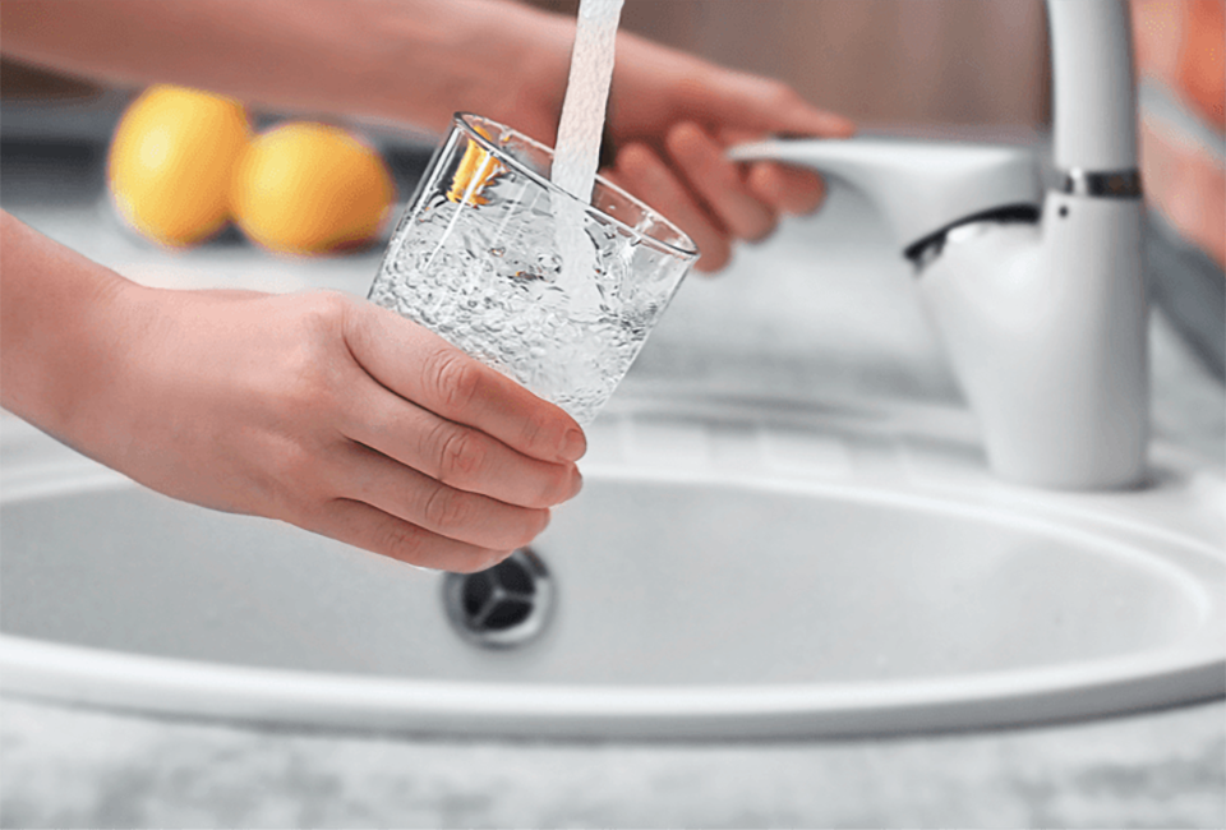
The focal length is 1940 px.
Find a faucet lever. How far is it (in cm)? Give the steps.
Pixel: (915, 178)
Edges: (731, 152), (1042, 193)
Size in the image = √((1042 − 731)² + (193 − 152)²) = 314 px
Real size ≈ 12.1 cm
Distance from the camera = focal length × real size / size in the image = 1940 × 12.1 / 314 = 74.8 cm
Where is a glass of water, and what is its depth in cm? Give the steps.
Pixel: (530, 267)
Edges: (413, 198), (645, 336)
Size in the image = √((645 − 413)² + (336 − 198)²) = 270 px
Real size ≈ 7.5 cm
Distance from the camera = focal length × real size / size in the image = 1940 × 7.5 / 270 = 53.9 cm
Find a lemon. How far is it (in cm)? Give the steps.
Pixel: (310, 189)
Edges: (233, 185), (395, 193)
Size in the image = √((395 − 233)² + (193 − 185)²) = 162 px
Real size ≈ 8.5 cm
Distance from the camera = focal length × real size / size in the image = 1940 × 8.5 / 162 = 101.8 cm
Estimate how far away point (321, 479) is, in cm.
56.8
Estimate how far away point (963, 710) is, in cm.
52.7
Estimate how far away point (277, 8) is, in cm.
87.8
